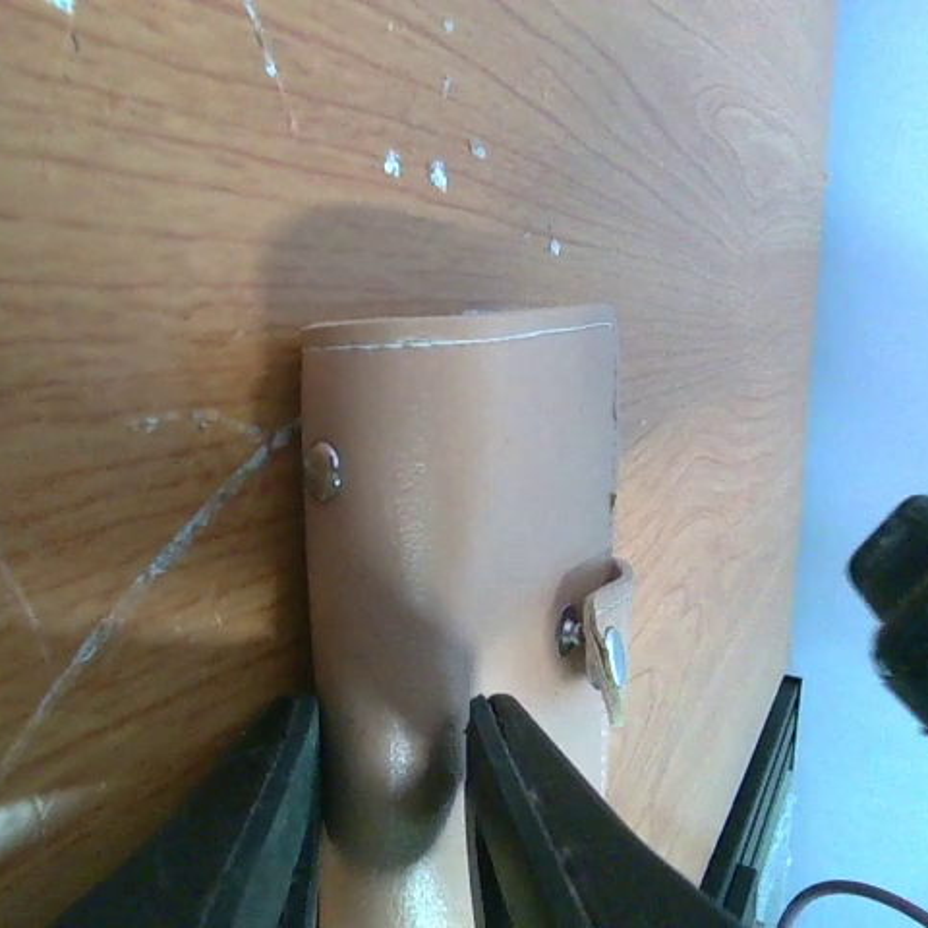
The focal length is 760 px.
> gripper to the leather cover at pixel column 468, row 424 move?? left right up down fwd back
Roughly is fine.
right 1 centimetre, up 4 centimetres, forward 1 centimetre
